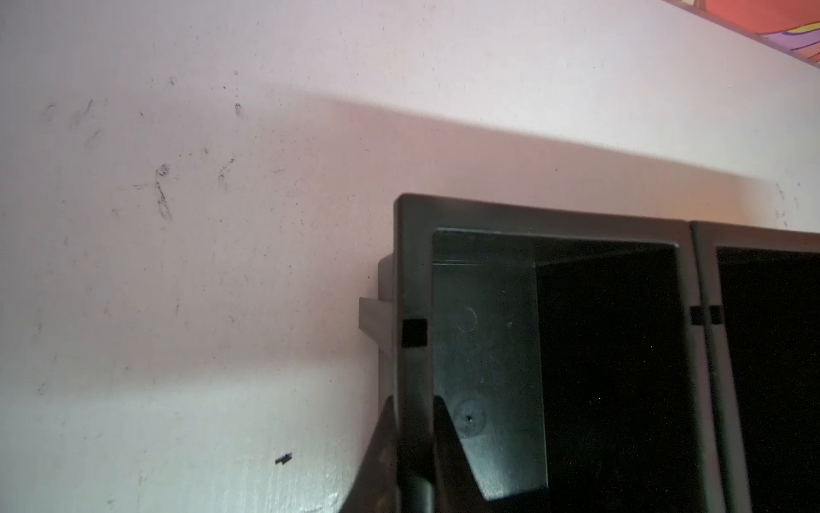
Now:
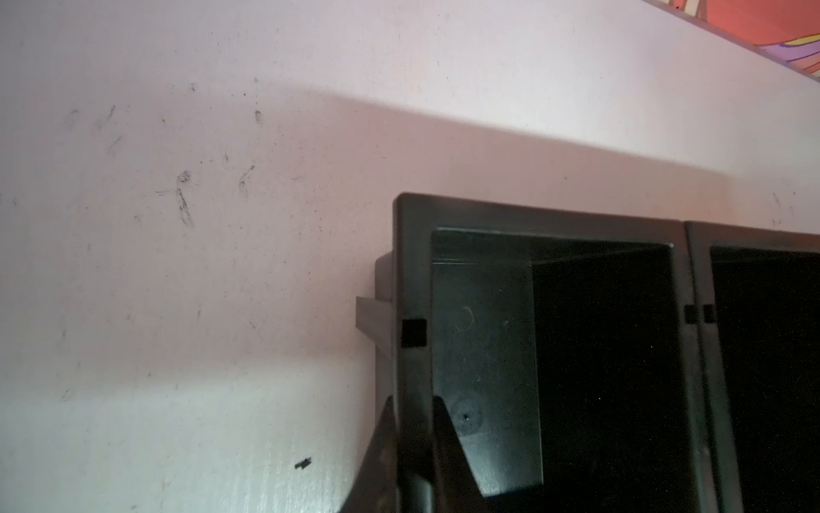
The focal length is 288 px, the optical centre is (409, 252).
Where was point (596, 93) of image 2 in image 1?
[589, 83]
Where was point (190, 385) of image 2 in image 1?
[168, 379]
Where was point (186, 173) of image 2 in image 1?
[164, 167]
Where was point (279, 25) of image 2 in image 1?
[260, 18]
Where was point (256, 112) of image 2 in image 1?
[236, 105]
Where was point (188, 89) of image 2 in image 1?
[167, 83]
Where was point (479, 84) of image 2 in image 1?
[466, 75]
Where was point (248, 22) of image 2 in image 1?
[229, 15]
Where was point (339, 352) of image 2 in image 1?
[321, 346]
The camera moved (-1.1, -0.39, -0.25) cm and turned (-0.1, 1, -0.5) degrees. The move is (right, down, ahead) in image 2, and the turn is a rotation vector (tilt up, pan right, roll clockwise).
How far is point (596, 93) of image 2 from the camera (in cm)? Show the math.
Same point in image 1: (589, 83)
Lens distortion: small, but non-square pixels can throw off triangulation
Depth: about 22.0 cm
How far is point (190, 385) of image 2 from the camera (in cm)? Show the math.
Same point in image 1: (168, 379)
Lens distortion: small, but non-square pixels can throw off triangulation
Depth: about 12.1 cm
